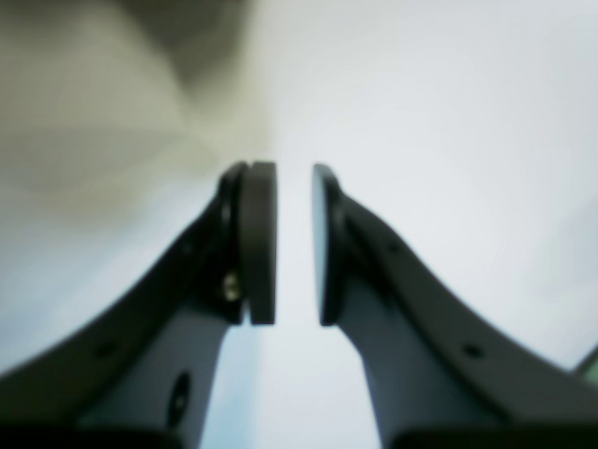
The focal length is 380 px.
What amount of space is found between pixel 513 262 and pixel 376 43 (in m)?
0.171

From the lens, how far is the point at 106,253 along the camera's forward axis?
13.7 centimetres

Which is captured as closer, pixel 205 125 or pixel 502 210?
pixel 205 125

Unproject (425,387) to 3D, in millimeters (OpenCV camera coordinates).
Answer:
(20, 26, 61)

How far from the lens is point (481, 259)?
228 mm

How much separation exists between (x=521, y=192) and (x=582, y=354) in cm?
22.5

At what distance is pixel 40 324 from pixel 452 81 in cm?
19.2

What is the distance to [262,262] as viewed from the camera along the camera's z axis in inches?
3.60

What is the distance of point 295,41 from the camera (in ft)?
0.440

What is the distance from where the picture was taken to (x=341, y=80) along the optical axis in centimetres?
14.7

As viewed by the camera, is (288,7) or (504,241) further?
(504,241)

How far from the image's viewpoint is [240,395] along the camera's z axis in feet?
0.635

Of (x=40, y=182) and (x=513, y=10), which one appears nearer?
(x=40, y=182)

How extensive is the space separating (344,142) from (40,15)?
0.358 feet

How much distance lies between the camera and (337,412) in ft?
0.762

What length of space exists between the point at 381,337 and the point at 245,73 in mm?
99

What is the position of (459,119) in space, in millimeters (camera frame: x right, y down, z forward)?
(74, -49, 178)

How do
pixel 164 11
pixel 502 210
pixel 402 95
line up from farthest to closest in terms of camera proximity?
pixel 502 210, pixel 402 95, pixel 164 11

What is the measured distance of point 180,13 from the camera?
118 mm

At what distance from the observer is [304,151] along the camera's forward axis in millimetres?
153

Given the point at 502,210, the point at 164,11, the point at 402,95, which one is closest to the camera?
the point at 164,11

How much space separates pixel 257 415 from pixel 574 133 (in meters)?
0.234

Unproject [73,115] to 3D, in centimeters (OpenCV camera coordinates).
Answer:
(-7.0, -3.3, 11.6)
